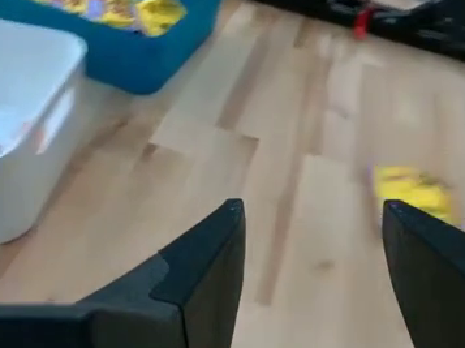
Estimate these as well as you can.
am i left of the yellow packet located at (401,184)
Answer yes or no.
yes
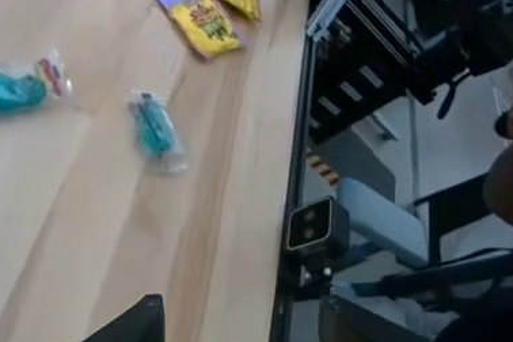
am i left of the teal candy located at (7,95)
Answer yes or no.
no
